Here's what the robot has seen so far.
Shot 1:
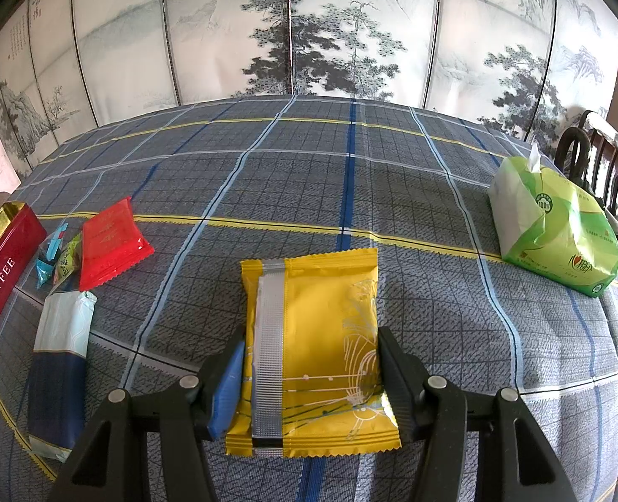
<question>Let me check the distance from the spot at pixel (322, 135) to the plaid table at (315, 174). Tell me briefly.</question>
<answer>It's about 9.0cm.</answer>
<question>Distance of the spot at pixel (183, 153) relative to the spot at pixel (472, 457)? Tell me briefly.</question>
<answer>~36.4cm</answer>
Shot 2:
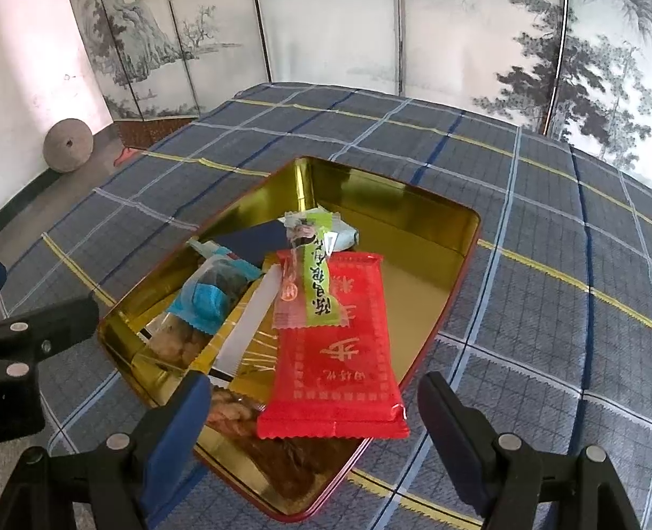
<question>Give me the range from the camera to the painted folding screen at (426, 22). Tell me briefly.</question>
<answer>Close to 75.8cm.</answer>
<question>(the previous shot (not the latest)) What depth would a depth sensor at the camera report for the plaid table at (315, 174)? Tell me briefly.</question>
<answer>It's 22.4cm away.</answer>
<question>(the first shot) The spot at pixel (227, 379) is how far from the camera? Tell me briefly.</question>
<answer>Roughly 7.7cm.</answer>
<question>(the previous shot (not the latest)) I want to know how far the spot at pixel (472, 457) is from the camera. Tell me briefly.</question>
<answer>The camera is 7.1cm from the spot at pixel (472, 457).</answer>
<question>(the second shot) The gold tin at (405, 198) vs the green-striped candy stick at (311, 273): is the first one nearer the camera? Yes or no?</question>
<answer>no</answer>
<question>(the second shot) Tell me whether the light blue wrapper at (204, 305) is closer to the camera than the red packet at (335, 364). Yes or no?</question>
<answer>no</answer>
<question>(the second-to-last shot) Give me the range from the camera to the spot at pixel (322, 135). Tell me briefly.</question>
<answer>Close to 28.3cm.</answer>
